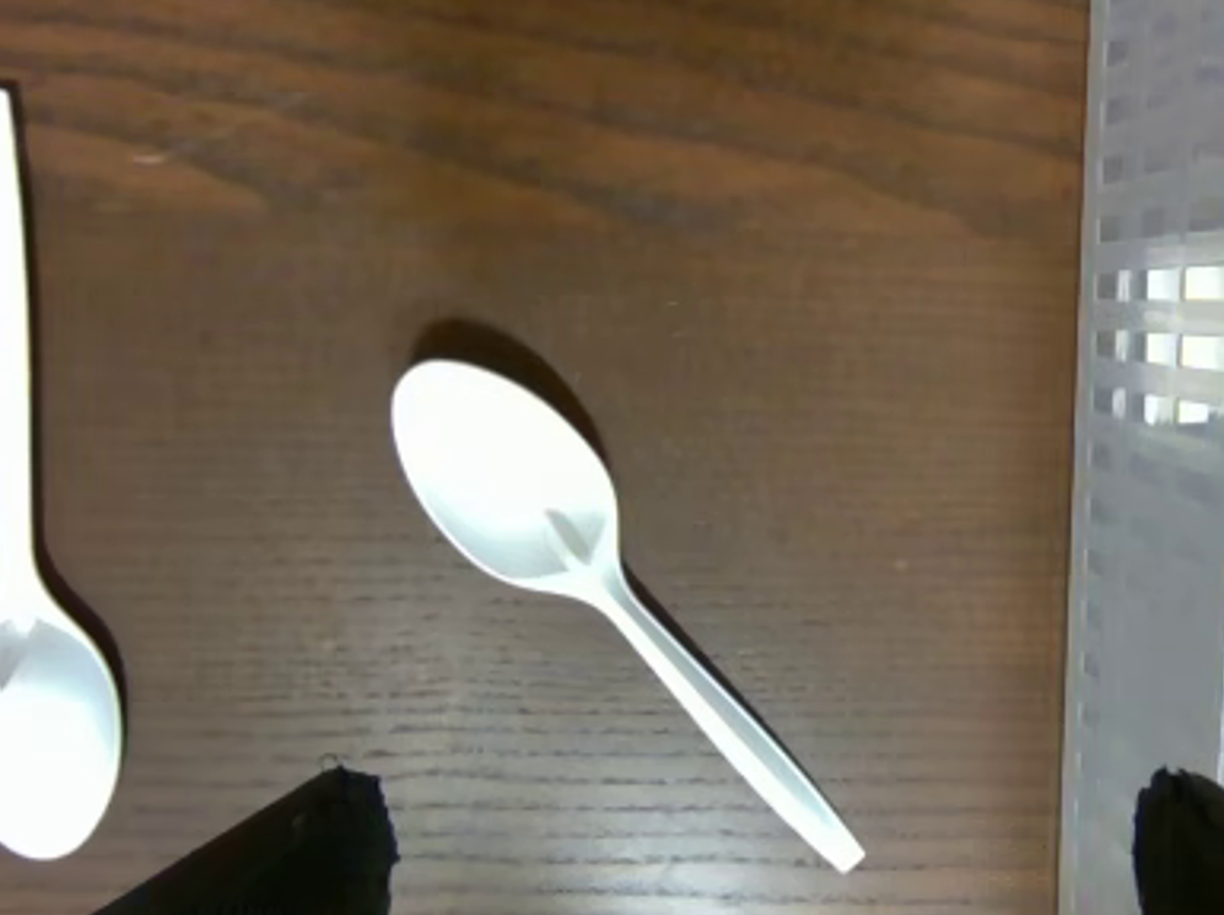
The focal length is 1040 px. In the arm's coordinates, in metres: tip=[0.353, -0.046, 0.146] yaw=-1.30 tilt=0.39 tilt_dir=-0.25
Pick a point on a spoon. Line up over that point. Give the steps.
Spoon: pixel (507, 474)
Spot straight below the gripper: (617, 530)
Offset right in the image ≈ -0.025 m
Offset up in the image ≈ 0.013 m
Image right, in the arm's axes = (cos(yaw), sin(yaw)) = (cos(-1.30), sin(-1.30)) = (0.267, -0.964)
Image up, in the arm's axes = (-sin(yaw), cos(yaw)) = (0.964, 0.267)
Move = offset right × image right + offset up × image up = -0.025 × (0.267, -0.964) + 0.013 × (0.964, 0.267) = (0.006, 0.028) m
Target = tip + move = (0.353, -0.046) + (0.006, 0.028) = (0.359, -0.018) m
Distance to move = √(0.006² + 0.028²) = 0.029 m
Already lined up (within 0.02 m)? 0.029 ≥ 0.02, so no
